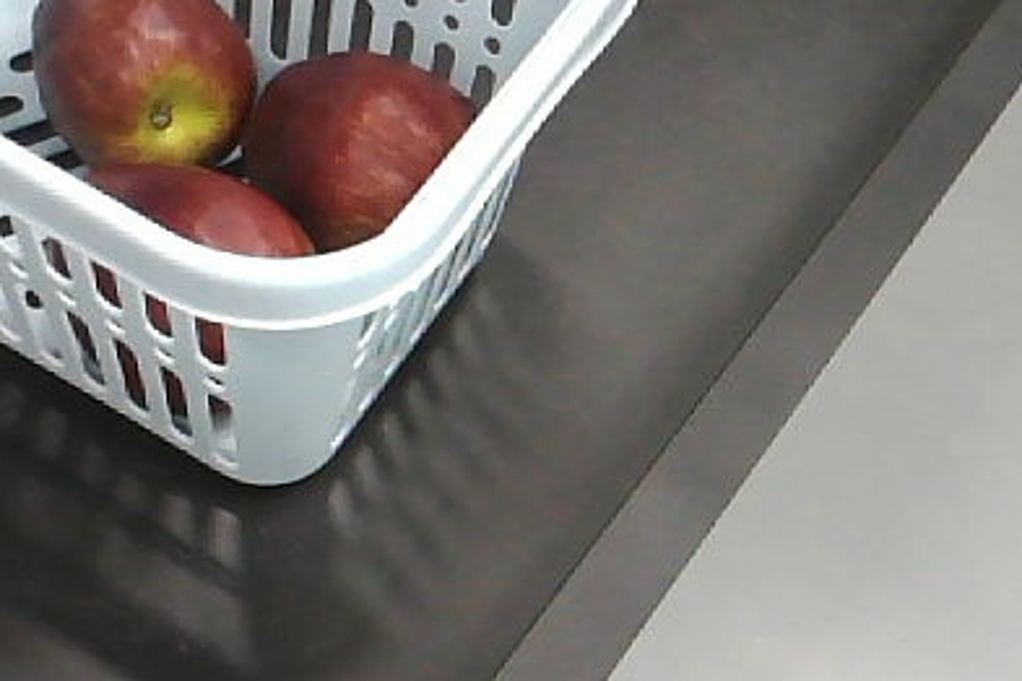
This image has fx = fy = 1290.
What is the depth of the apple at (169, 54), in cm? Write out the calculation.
Physical span ~ 7.0 cm
Edge pixels: (32, 58), (250, 53)
Apparent span = sqrt((250 - 32)**2 + (58 - 53)**2) = 218 px
Depth = focal length * physical span / apparent span = 1290 * 7.0 / 218 = 41.4 cm
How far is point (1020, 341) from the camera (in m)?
1.429
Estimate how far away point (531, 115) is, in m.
0.342
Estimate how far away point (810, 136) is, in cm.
53.3
